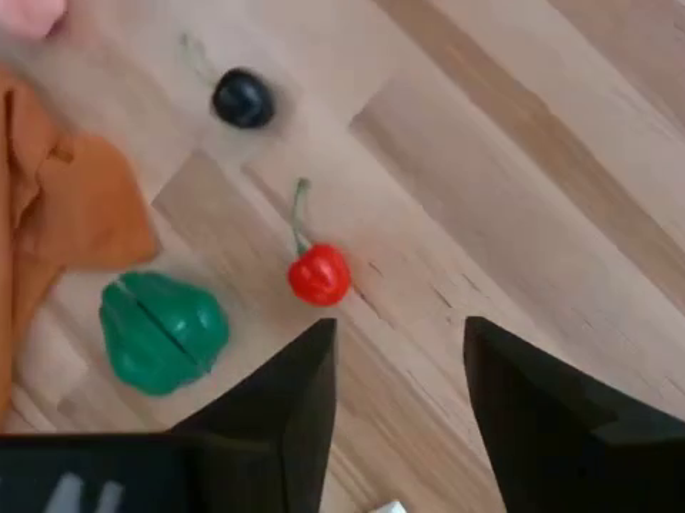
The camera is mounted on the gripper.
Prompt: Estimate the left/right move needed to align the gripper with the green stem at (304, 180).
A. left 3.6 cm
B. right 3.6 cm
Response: A

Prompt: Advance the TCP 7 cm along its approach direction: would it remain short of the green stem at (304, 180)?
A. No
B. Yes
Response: B

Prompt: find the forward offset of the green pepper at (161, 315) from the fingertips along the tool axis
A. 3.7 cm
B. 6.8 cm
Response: B

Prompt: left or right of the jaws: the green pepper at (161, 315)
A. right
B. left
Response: B

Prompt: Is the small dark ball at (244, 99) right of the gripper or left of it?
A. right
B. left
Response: B

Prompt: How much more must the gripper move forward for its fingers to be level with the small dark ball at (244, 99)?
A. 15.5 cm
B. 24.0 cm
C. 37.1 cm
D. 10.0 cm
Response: D

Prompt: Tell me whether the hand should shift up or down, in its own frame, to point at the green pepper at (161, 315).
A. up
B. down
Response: B

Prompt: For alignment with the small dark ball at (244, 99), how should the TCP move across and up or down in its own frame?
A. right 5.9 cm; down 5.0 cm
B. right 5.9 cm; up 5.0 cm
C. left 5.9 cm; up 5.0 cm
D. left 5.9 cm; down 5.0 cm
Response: C

